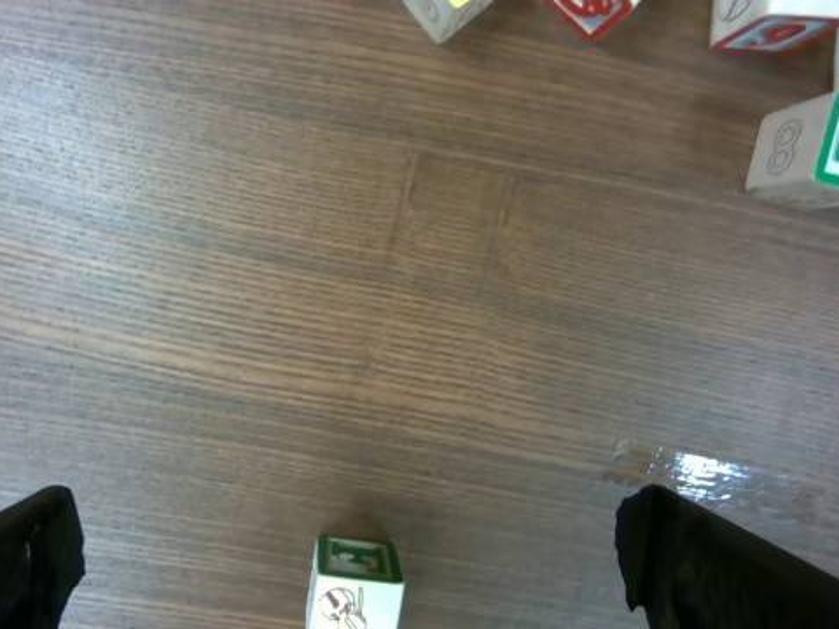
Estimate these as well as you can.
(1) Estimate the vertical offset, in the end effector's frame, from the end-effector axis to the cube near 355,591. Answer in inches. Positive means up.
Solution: -3.6
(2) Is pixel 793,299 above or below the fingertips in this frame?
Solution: above
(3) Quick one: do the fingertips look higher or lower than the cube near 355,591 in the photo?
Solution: higher
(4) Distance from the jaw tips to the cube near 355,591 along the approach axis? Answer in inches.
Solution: 2.2
